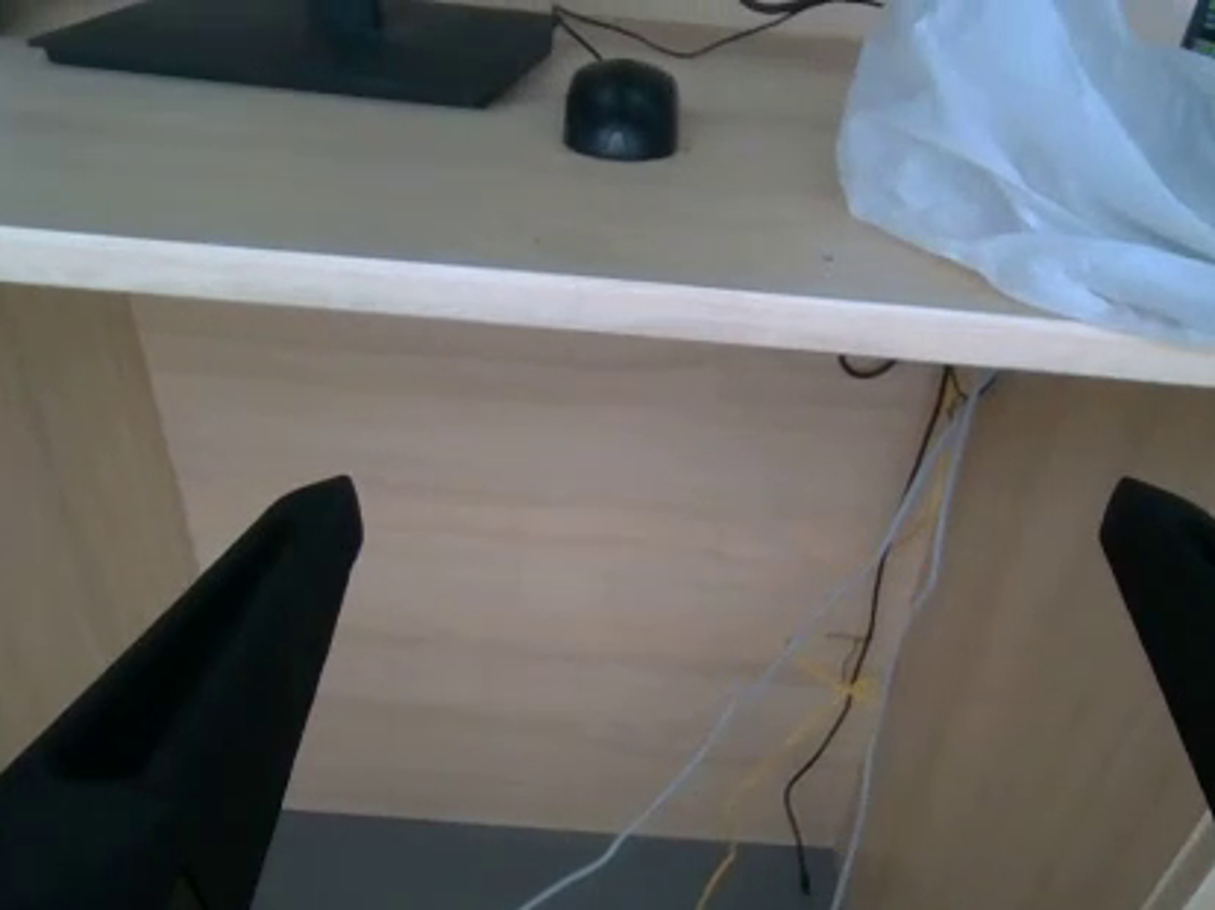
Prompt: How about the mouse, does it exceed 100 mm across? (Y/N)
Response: N

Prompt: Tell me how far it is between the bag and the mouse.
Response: about 215 mm

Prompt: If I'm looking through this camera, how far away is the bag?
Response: about 287 mm

